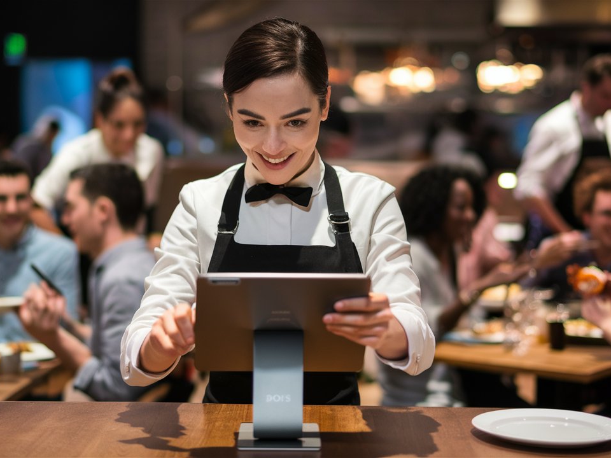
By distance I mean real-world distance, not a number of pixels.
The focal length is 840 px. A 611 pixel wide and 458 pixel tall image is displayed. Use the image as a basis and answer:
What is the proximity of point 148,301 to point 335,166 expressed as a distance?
551 mm

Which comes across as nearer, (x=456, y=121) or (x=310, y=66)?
(x=310, y=66)

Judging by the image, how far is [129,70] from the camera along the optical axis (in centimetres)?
475

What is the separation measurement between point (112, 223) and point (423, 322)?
1.92m

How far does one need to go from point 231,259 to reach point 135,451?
0.49m

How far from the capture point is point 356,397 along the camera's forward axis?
6.12ft

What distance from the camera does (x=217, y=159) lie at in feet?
24.0

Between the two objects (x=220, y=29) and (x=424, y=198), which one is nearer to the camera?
(x=424, y=198)

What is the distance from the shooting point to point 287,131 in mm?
1672

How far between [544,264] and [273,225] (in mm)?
2315

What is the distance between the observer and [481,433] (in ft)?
5.03

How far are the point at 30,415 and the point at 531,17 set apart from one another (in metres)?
6.66

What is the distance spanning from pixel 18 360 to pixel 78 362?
225 millimetres

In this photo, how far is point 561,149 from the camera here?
5121 millimetres

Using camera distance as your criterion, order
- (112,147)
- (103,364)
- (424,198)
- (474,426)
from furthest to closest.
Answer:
(112,147), (424,198), (103,364), (474,426)

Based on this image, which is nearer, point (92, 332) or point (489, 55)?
point (92, 332)

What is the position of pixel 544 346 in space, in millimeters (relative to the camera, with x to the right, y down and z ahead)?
(950, 470, 3401)

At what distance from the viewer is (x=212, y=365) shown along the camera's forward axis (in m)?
1.49

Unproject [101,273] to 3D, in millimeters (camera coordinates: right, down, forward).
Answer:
(-748, 164, 3068)

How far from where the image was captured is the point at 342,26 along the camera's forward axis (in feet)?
35.4

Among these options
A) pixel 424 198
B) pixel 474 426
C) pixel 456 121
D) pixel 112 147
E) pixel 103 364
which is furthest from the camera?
pixel 456 121

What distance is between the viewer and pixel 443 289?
3.46 meters

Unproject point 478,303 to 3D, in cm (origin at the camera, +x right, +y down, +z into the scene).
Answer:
(87, 37, 427)
